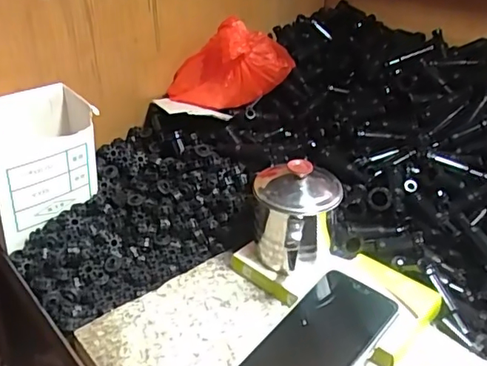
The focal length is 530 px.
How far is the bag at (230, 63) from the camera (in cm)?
69.8
